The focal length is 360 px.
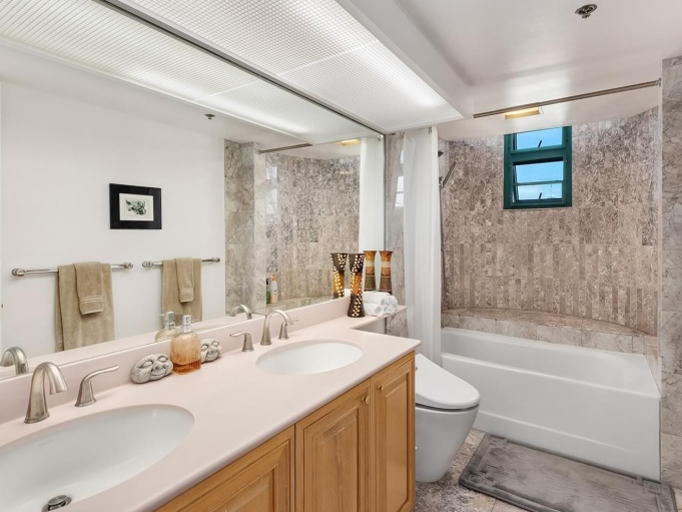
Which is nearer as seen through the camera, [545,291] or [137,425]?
[137,425]

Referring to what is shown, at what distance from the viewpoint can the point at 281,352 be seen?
170 centimetres

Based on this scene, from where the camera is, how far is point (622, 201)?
303 cm

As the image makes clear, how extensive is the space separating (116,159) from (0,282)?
1.58ft

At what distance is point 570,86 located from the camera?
2.26 metres

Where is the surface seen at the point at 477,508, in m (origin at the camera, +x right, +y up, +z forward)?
(0.73, -1.34, 1.90)

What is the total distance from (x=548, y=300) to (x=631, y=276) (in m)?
0.70

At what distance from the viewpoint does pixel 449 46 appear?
1841 mm

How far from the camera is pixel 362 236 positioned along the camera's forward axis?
8.25 ft

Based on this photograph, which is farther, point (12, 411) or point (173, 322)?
point (173, 322)

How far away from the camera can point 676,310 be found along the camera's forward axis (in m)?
1.91

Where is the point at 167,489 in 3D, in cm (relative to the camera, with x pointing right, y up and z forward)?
(-34, -46, 73)

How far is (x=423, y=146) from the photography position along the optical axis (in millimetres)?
2653

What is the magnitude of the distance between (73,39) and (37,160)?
0.45 m

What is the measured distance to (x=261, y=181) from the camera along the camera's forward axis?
1.74 m

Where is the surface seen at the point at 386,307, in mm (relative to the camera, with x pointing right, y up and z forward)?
(305, -337, 2388)

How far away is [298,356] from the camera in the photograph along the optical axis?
177cm

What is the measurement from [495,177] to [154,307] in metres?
3.42

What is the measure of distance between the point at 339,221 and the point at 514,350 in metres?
1.99

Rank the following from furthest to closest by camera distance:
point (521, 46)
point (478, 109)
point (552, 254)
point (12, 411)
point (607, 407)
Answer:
point (552, 254)
point (478, 109)
point (607, 407)
point (521, 46)
point (12, 411)

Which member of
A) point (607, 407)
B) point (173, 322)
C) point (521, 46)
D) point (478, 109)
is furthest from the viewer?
point (478, 109)

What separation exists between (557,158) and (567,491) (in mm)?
2795

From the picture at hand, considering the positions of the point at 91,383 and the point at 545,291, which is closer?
the point at 91,383
